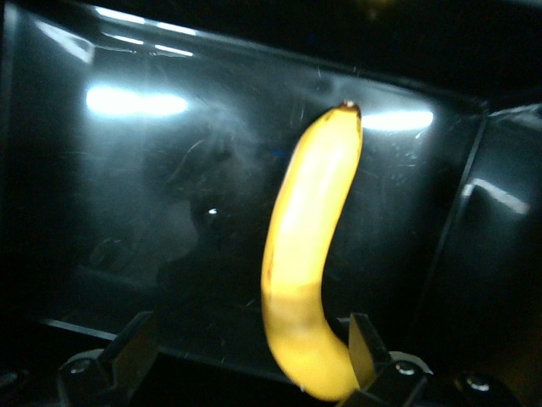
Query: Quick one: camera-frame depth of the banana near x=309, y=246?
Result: 7.1 inches
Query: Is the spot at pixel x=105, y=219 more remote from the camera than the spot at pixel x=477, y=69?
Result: Yep
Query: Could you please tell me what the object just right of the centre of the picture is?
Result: A banana
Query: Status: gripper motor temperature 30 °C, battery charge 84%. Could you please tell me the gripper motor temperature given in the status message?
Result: 30 °C
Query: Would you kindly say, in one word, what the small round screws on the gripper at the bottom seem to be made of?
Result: Metal
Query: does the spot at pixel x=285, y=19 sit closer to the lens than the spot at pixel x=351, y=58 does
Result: Yep
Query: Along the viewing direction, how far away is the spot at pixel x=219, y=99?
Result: 8.1 inches
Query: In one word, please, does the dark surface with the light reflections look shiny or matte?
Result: Shiny
